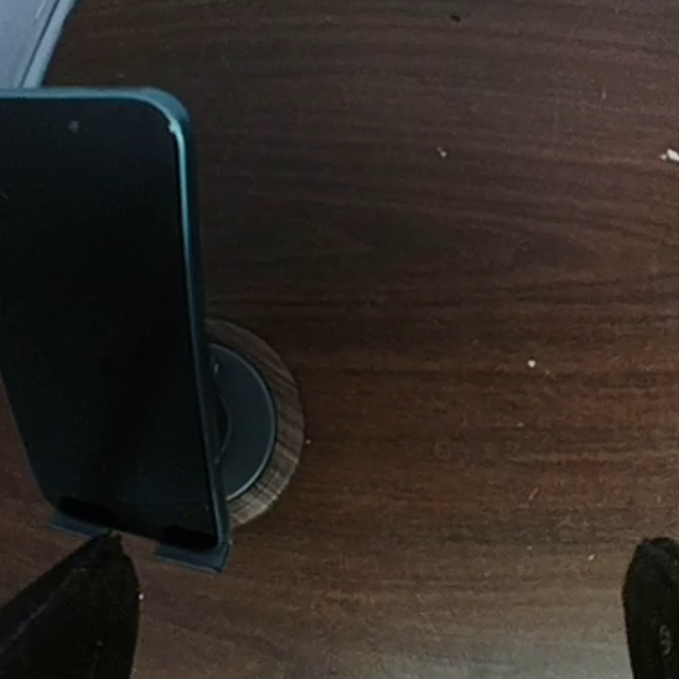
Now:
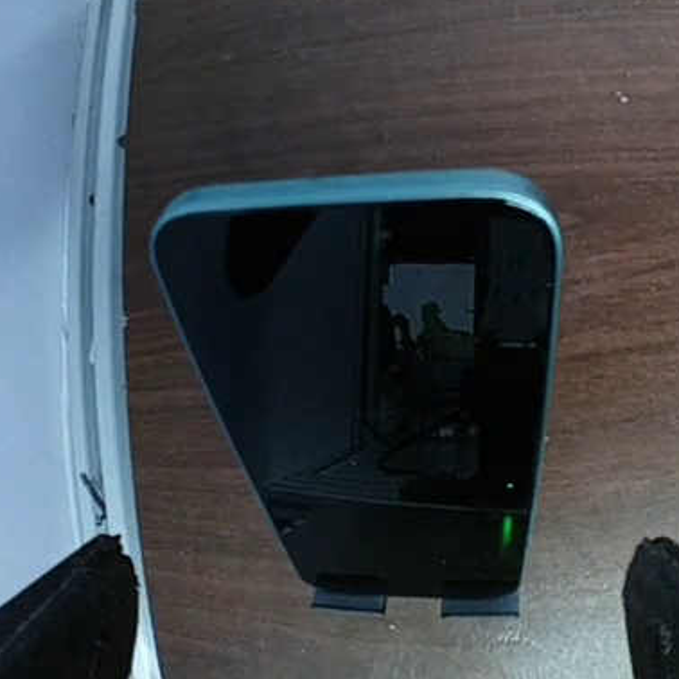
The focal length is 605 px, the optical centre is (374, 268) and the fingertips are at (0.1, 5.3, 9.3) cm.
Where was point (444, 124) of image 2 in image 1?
[275, 154]
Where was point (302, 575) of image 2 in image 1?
[47, 496]
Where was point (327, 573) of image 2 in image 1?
[69, 498]
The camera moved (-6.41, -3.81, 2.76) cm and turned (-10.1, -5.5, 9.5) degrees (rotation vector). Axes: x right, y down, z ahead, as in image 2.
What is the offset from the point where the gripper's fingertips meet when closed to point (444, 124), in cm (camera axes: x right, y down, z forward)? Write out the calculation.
Match in image 1: (275, 154)
Lens distortion: small
Corrected for the turn = (275, 154) rotated by (10.1, 5.5, -9.5) degrees = (303, 55)
Disparity in x = 303 - 444 = -141 px
Pixels from centre = 303 - 374 = -71 px
Depth = (focal length · move right - pixels from centre · move ahead) / disparity = (605 · (-6.41) - (-71) · 2.76) / (-141) = (-3878.05 - (-195.96)) / (-141) = -3682.09 / (-141) = 26.1 cm
Right of the camera = (x - centre x) · depth / focal length = (444 - 374) · 26.1 / 605 = 3.0 cm
Down from the camera = (y - centre y) · depth / focal length = (124 - 268) · 26.1 / 605 = -6.2 cm
Offset = (right, down, depth) - fingertips = (3.0, -6.2, 26.1) - (0.1, 5.3, 9.3) = (2.9, -11.5, 16.8) cm
Would closing now pinch that exact spot? no
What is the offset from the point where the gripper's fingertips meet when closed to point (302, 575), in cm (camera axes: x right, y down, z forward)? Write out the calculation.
Match in image 1: (47, 496)
Lens distortion: noticeable, but triangulation still works here
Corrected for the turn = (47, 496) rotated by (10.1, 5.5, -9.5) degrees = (162, 415)
Disparity in y = 415 - 575 = -160 px
Pixels from centre = 415 - 268 = 147 px
Depth = (focal length · move down - pixels from centre · move ahead) / disparity = (605 · (-3.81) - 147 · 2.76) / (-160) = (-2305.05 - 405.72) / (-160) = -2710.77 / (-160) = 16.9 cm
Right of the camera ≈ -2.2 cm
Down from the camera ≈ 9.4 cm
Offset = (right, down, depth) - fingertips = (-2.2, 9.4, 16.9) - (0.1, 5.3, 9.3) = (-2.3, 4.1, 7.6) cm
Would closing now pinch that exact spot? no
